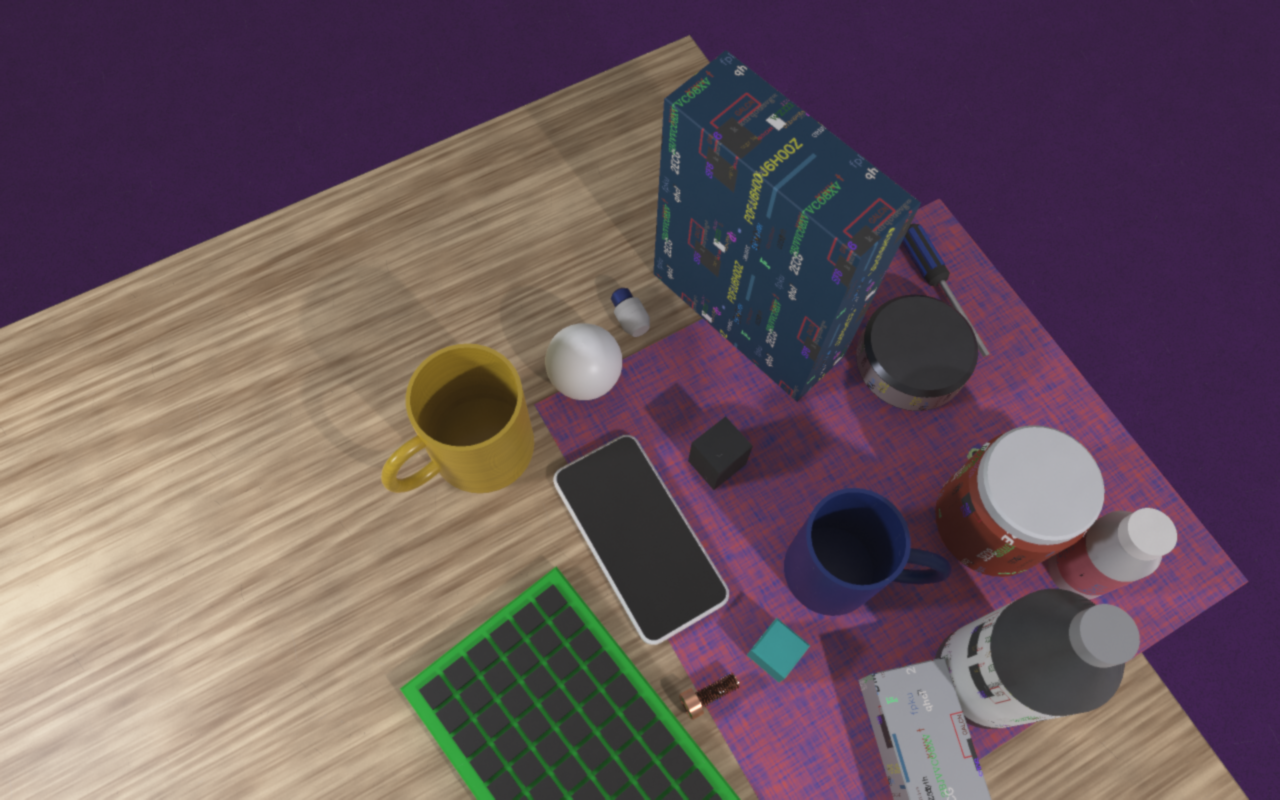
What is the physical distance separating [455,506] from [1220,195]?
1694mm

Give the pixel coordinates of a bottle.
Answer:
[1114,552]

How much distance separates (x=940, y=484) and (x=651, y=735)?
278 millimetres

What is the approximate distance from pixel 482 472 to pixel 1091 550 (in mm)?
404

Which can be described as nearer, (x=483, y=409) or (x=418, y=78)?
(x=483, y=409)

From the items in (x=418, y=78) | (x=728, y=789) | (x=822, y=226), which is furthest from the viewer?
(x=418, y=78)

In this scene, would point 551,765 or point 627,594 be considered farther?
point 627,594

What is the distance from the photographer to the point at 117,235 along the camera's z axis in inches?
67.45

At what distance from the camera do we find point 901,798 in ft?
1.993

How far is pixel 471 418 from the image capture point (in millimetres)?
718

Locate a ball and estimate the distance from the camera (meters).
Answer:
(583, 361), 0.682 meters

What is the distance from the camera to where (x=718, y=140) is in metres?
0.566

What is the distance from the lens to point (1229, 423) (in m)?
1.613

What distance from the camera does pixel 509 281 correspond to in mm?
768

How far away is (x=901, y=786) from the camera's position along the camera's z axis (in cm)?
60.3

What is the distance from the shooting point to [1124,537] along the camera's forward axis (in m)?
0.597

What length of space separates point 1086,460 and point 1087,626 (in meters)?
0.157

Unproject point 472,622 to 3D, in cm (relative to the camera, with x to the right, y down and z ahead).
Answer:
(-11.6, 15.4, 66.5)

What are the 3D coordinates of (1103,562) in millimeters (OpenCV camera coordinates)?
(296, 104, 616)
